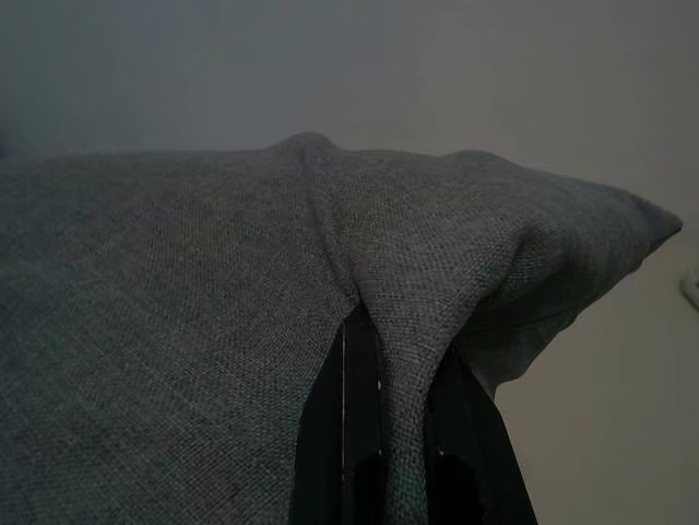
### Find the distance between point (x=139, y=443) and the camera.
about 3.4 inches

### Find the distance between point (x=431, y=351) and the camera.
about 3.1 inches

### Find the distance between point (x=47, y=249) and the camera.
about 5.0 inches

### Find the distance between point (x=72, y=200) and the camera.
about 5.7 inches

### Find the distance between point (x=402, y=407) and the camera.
about 2.9 inches

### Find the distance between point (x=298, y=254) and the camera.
about 5.0 inches

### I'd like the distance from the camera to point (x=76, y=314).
about 4.3 inches

